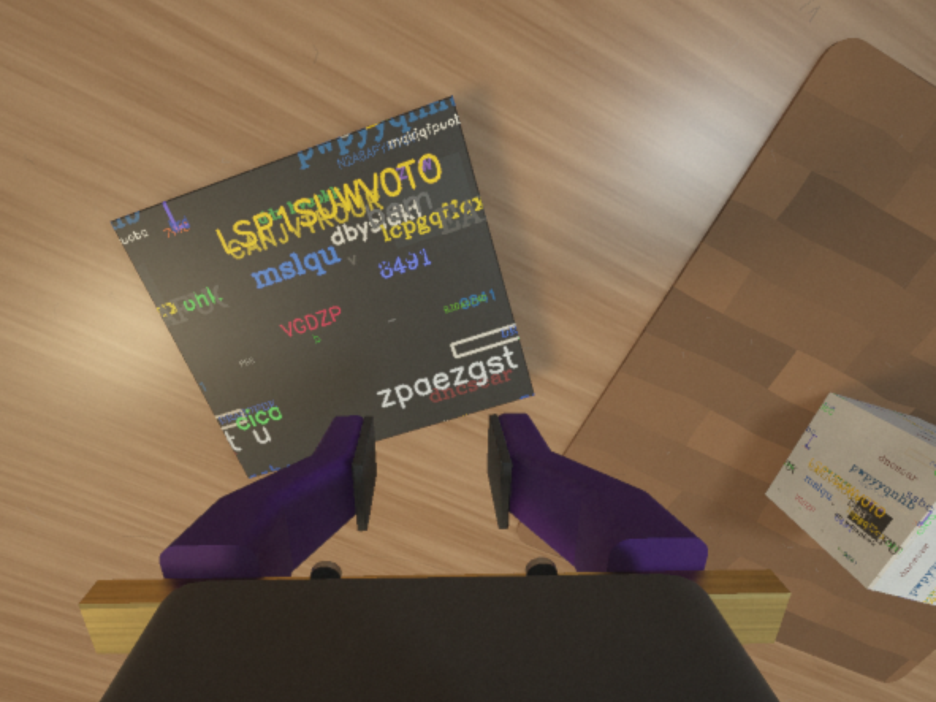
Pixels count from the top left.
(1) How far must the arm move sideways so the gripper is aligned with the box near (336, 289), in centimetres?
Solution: 3.9 to the left
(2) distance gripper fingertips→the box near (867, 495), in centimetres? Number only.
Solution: 20.5
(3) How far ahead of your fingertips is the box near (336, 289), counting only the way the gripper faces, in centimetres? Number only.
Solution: 8.2
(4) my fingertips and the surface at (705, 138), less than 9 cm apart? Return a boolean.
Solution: False
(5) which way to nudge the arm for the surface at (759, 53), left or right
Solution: right
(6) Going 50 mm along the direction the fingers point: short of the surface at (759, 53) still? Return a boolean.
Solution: True
